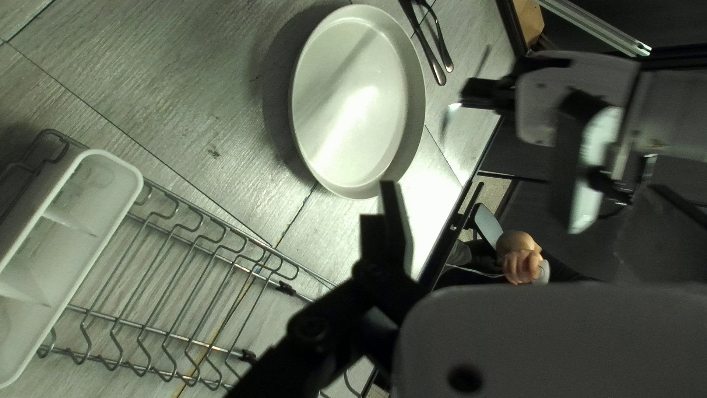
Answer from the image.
Input: How far away from the viewer does the spot at pixel <482, 226> sit?
Output: 53.2 inches
Input: Looking at this photo, what's the depth of the plate at <359, 99>?
Output: 21.8 inches
Input: the spot at pixel <461, 91> vs the spot at pixel <387, 50>, which is further away
Output: The spot at pixel <387, 50>
Input: Can you see whether the spot at pixel <496, 330> or the spot at pixel <270, 157> is farther from the camera?
Output: The spot at pixel <270, 157>
